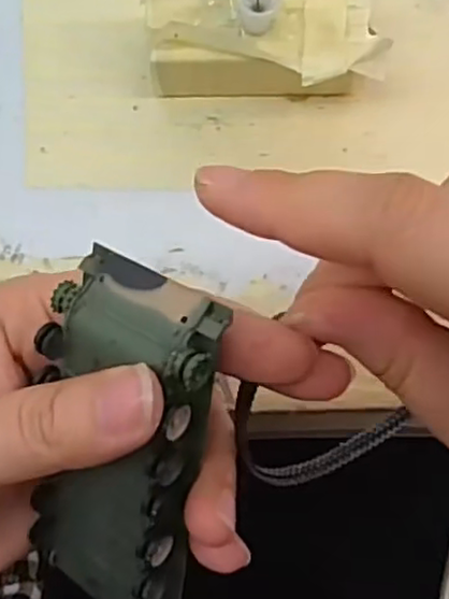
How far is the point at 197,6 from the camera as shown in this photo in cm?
24.9

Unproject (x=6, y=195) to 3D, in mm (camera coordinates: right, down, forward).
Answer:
(-86, -41, 278)

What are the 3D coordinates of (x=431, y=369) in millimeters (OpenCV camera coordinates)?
(43, 14, 153)

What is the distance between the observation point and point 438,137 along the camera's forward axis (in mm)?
277

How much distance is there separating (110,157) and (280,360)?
0.148 m

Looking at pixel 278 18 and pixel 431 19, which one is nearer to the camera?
pixel 278 18

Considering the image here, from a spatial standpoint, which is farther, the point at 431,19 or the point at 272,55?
the point at 431,19

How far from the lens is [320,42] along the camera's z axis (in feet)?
0.816

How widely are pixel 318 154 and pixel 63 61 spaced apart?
0.110m

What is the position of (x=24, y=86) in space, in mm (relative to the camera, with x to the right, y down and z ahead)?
(-82, -87, 284)

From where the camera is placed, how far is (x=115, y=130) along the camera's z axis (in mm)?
280

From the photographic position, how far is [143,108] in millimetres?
281

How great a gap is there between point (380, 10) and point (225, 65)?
0.076 meters

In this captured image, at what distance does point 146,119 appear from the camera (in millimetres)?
281

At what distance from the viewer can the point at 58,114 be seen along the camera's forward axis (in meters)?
0.281

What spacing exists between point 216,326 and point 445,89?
0.177m

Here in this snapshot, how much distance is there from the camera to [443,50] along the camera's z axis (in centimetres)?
28.2

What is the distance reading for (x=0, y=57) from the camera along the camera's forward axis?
0.284 meters

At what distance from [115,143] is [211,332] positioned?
0.148m

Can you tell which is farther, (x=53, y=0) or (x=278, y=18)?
(x=53, y=0)

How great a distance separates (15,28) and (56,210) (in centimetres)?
8.0
